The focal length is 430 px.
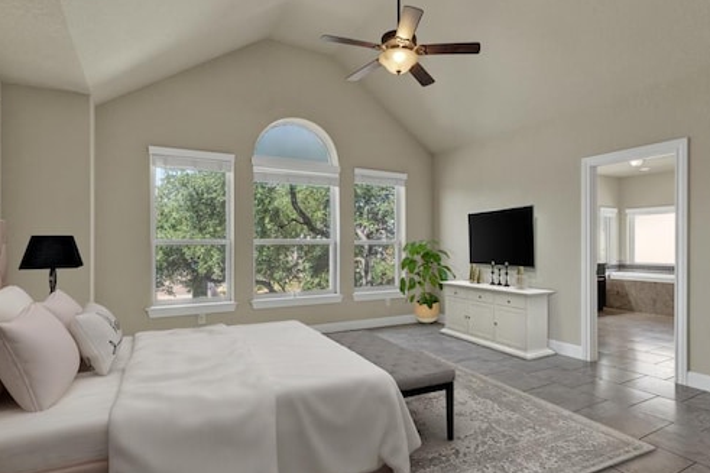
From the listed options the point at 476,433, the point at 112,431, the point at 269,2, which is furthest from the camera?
the point at 269,2

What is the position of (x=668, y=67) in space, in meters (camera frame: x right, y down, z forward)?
(2.81, -1.51, 3.71)

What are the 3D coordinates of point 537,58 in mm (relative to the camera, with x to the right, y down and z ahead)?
(1889, -1834, 4377)

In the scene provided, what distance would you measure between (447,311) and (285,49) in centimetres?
418

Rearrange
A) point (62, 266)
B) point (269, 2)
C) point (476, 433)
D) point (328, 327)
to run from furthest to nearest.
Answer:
point (328, 327) > point (269, 2) > point (62, 266) > point (476, 433)

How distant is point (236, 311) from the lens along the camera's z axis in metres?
5.54

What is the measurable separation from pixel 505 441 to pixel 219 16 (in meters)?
4.30

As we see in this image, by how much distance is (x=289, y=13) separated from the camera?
16.5ft

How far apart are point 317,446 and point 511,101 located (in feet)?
14.8

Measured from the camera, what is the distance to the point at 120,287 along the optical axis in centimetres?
502

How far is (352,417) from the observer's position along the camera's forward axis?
218 centimetres

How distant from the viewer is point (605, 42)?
3823 mm

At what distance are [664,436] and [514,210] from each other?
3204mm

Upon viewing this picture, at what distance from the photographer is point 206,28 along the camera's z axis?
428 cm

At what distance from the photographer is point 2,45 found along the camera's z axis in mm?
3208

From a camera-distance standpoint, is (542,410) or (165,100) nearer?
(542,410)

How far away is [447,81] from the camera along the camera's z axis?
541cm

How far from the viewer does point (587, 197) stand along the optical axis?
4.59m

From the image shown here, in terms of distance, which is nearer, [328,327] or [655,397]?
[655,397]

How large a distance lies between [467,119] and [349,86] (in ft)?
5.80

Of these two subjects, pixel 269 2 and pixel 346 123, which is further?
pixel 346 123

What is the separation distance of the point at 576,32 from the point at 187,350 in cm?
419

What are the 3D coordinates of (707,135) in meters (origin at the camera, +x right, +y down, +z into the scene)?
(3.05, -0.87, 3.55)
